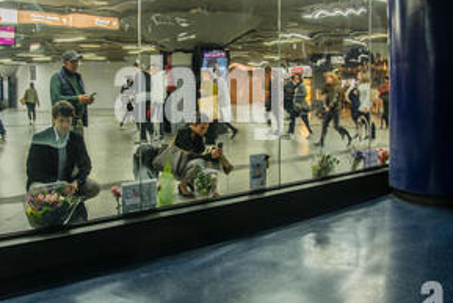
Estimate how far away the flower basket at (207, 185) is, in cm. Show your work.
Endpoints: (206, 170), (206, 197)
Real size ≈ 29.6 cm
Apparent size = 197 − 170 = 27 px
Focal length ≈ 430 px
Depth = focal length × real size ÷ apparent size = 430 × 29.6 ÷ 27 = 471.4 cm
